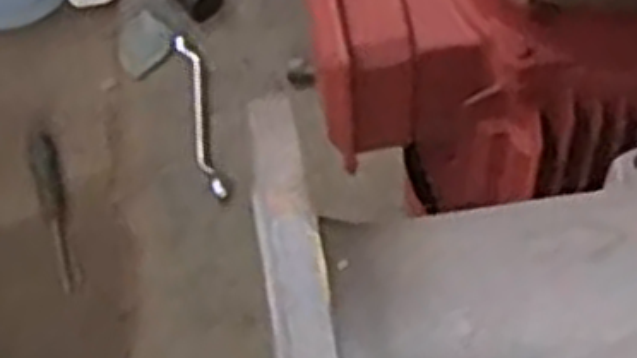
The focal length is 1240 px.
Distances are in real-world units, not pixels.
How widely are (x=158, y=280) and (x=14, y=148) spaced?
267mm

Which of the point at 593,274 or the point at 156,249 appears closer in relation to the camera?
the point at 593,274

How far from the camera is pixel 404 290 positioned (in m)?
0.435

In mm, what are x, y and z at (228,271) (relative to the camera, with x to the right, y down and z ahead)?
(-94, 96, 1290)

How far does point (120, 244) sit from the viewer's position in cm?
133.3

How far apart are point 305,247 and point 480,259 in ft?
0.255

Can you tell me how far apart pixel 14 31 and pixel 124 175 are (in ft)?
0.868

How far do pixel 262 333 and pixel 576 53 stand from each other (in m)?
0.512

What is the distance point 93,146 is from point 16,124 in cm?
10.5

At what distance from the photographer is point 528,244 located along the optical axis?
442mm

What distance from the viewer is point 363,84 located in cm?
98.1

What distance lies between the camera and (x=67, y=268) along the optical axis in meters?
1.316

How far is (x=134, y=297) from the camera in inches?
50.90

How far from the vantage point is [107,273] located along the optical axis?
51.71 inches

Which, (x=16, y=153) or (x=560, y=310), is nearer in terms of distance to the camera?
(x=560, y=310)

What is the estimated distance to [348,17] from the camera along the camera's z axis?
0.965 metres

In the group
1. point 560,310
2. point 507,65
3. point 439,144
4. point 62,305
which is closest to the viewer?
point 560,310

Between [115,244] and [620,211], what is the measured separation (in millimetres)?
947

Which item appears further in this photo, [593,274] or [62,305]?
[62,305]

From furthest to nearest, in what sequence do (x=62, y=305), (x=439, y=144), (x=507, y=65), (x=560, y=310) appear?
(x=62, y=305)
(x=439, y=144)
(x=507, y=65)
(x=560, y=310)

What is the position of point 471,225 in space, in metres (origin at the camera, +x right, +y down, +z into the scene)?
(0.055, 0.017, 0.451)

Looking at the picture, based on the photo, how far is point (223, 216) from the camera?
1346 mm

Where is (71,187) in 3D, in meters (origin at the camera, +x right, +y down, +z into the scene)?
(-0.277, 0.010, 1.377)
